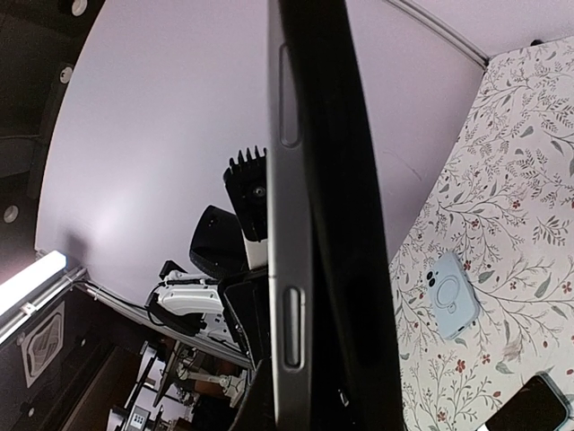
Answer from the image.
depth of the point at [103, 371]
Around 3740 millimeters

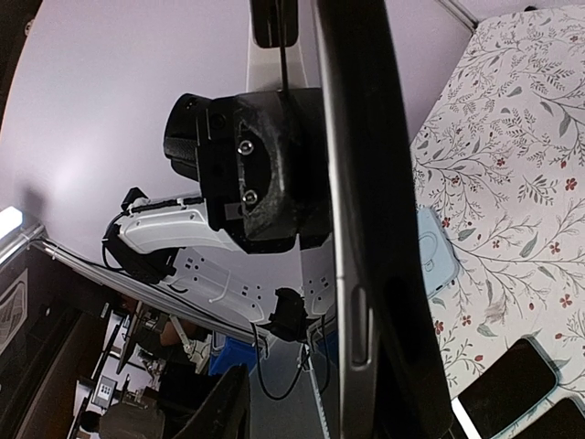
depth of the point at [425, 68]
Around 634 millimeters

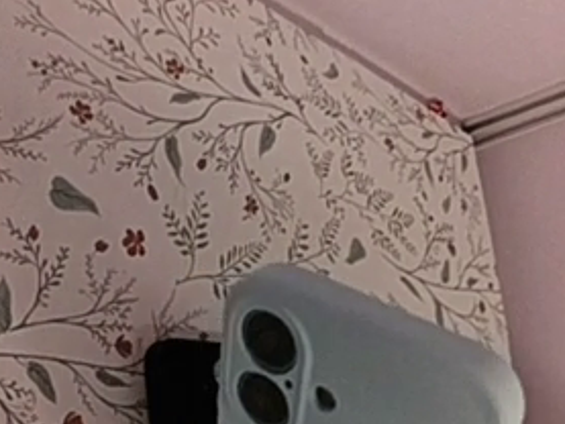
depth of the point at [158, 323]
Around 382 millimeters

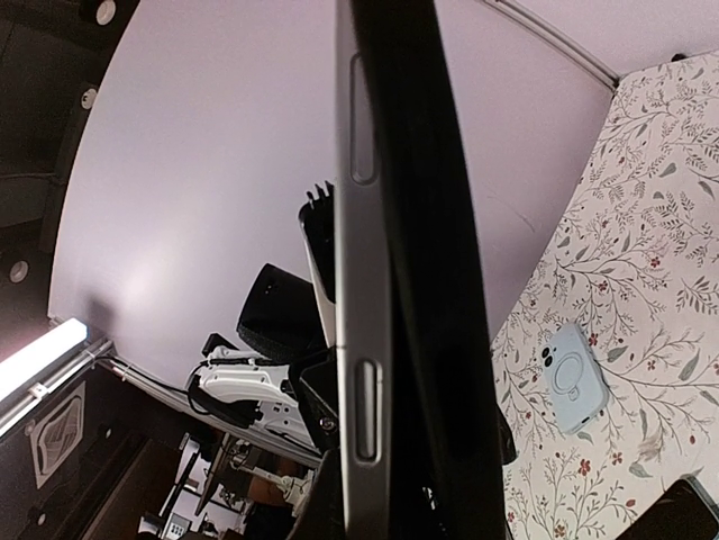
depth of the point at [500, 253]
Around 705 millimeters

